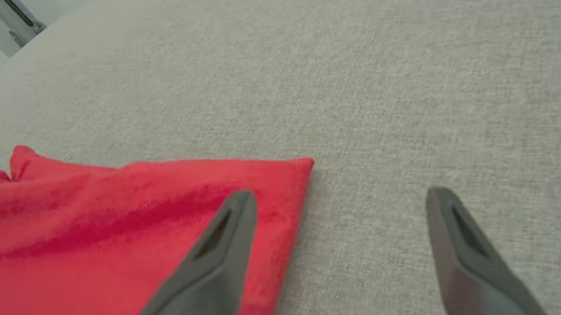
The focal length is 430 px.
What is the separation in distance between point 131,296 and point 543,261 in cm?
15.5

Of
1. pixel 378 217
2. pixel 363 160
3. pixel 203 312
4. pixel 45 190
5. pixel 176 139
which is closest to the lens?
pixel 203 312

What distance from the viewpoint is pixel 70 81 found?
0.41 metres

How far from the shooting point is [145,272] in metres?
0.18

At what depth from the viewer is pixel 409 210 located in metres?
0.17

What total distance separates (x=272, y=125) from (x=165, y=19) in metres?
0.23

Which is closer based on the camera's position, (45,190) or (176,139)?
(45,190)

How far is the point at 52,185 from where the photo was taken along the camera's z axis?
0.22 m

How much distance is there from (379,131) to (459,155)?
0.04 m

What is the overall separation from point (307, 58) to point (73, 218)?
0.16m

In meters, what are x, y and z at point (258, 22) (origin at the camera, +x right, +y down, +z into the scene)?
(-0.017, -0.104, 0.332)

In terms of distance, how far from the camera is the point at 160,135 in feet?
0.94

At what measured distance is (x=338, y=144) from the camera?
211 mm

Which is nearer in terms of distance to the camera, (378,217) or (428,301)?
(428,301)

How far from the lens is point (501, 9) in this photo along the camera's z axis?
8.83 inches

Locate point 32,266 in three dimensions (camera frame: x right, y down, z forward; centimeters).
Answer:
(-11.6, 5.1, 20.9)

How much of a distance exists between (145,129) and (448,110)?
0.647ft

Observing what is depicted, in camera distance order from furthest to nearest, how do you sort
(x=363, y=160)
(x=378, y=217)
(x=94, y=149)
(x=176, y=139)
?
(x=94, y=149) > (x=176, y=139) > (x=363, y=160) > (x=378, y=217)

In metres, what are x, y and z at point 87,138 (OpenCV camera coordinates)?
(-0.140, -0.014, 0.326)

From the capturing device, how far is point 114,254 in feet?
0.64

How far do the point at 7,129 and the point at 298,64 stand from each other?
0.966ft

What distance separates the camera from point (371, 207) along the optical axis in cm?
18.1

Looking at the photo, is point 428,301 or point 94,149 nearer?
point 428,301
